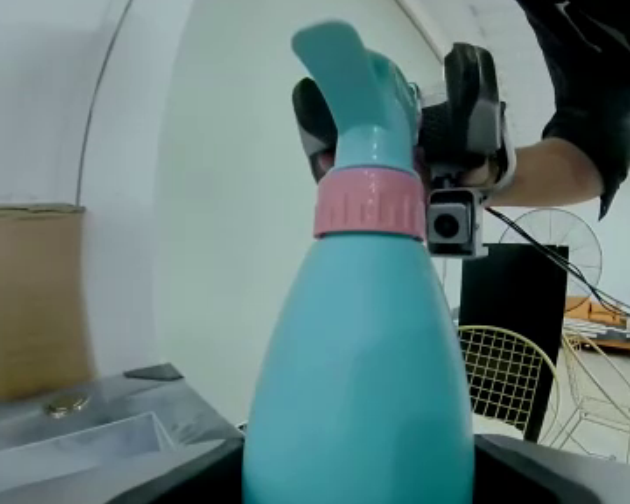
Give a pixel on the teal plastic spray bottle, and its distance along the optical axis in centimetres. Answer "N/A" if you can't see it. (364, 440), 5.3 cm
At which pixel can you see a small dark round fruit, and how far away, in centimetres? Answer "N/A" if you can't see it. N/A
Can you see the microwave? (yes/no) no
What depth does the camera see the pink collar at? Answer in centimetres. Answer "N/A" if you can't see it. about 7.9 cm
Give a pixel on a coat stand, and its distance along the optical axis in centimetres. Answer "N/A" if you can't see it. N/A
